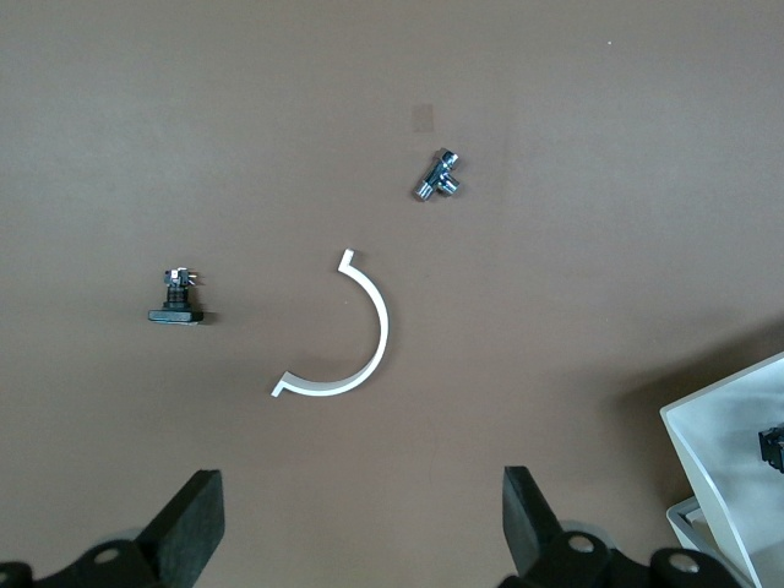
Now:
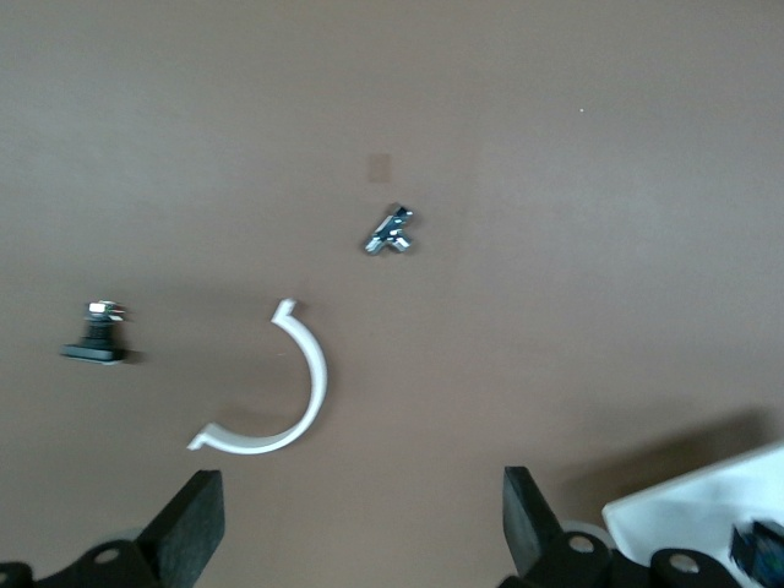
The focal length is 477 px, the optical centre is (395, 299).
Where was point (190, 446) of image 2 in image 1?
[272, 393]
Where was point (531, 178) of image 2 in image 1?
[566, 113]
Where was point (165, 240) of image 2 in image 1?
[231, 206]
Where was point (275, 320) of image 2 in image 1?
[337, 270]
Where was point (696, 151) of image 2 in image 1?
[724, 70]
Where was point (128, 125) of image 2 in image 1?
[186, 101]
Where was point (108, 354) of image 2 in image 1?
[188, 316]
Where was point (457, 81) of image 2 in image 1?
[490, 27]
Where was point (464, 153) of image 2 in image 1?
[502, 96]
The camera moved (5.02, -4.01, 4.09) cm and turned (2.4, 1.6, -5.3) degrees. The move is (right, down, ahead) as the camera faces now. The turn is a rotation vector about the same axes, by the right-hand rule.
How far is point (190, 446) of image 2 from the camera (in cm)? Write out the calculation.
Same point in image 1: (272, 393)
Lens distortion: small
With the camera's turn undone = (272, 393) rotated by (-2.4, -1.6, 5.3) degrees = (247, 402)
Parallax in x = 247 - 190 = 57 px
Pixels from centre = 247 - 395 = -148 px
Depth = (focal length * move right - pixels from centre * move ahead) / parallax = (477 * 5.02 - (-148) * 4.09) / 57 = (2394.54 - (-605.32)) / 57 = 2999.86 / 57 = 52.6 cm
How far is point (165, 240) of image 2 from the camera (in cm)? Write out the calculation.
Same point in image 1: (231, 206)
Lens distortion: small
With the camera's turn undone = (231, 206) rotated by (-2.4, -1.6, 5.3) degrees = (226, 210)
Parallax in x = 226 - 165 = 61 px
Pixels from centre = 226 - 395 = -169 px
Depth = (focal length * move right - pixels from centre * move ahead) / parallax = (477 * 5.02 - (-169) * 4.09) / 61 = (2394.54 - (-691.21)) / 61 = 3085.75 / 61 = 50.6 cm
